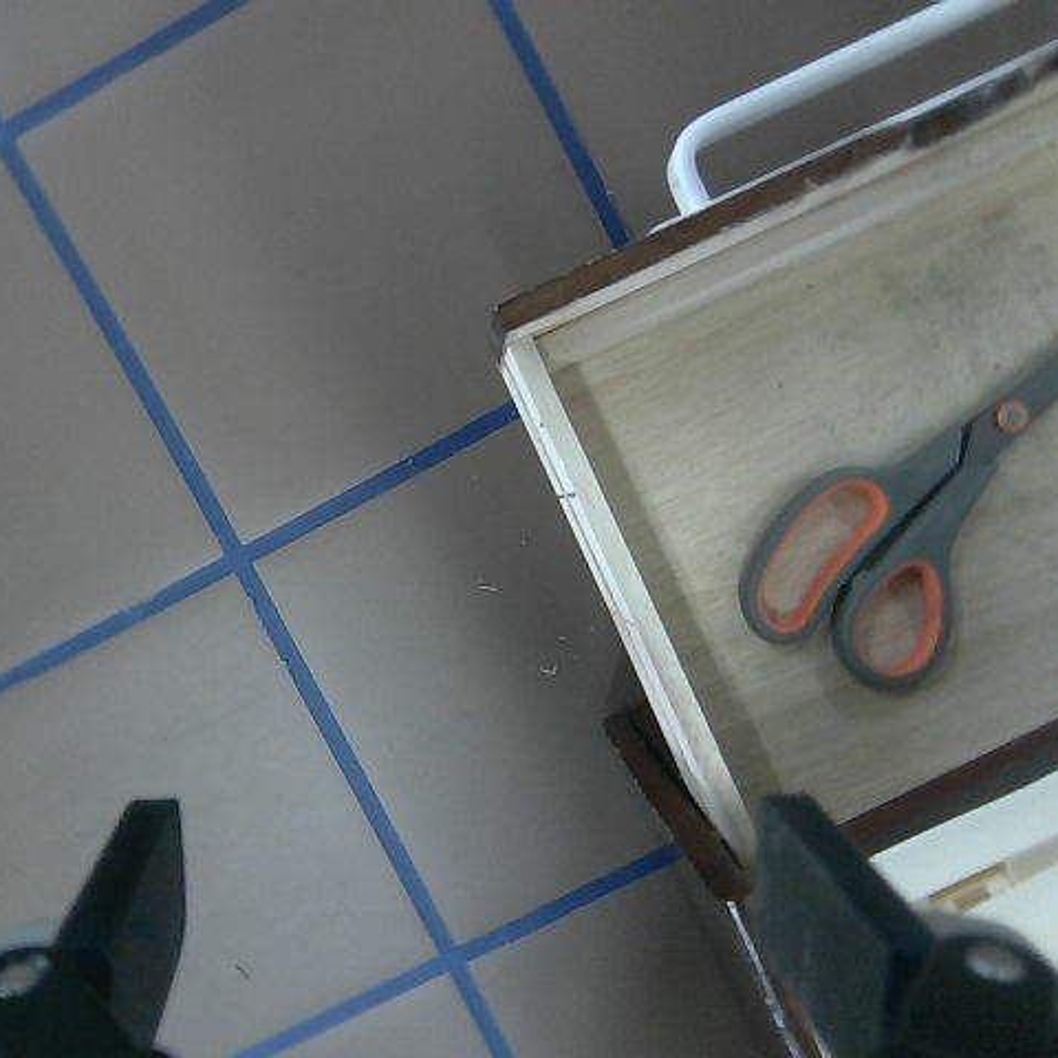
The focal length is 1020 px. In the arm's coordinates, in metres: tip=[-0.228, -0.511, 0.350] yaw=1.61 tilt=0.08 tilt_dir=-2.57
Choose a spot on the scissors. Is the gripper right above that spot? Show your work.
Scissors: pixel (856, 549)
Spot straight below the gripper: (440, 622)
Gap right in the picture: about 0.153 m
Gap up in the picture: about 0.042 m
Picture right, in the arm's axes = (cos(yaw), sin(yaw)) = (cos(1.61), sin(1.61)) = (-0.039, 0.999)
Picture up, in the arm's axes = (-sin(yaw), cos(yaw)) = (-0.999, -0.039)
Move = gap right * picture right + gap up * picture up = 0.153 * (-0.039, 0.999) + 0.042 * (-0.999, -0.039) = (-0.048, 0.151) m
Target = tip + move = (-0.228, -0.511) + (-0.048, 0.151) = (-0.276, -0.360) m
Distance to move = sqrt((-0.048)^2 + 0.151^2) = 0.158 m
Lined up (within 0.02 m)? 0.158 >= 0.02, so no
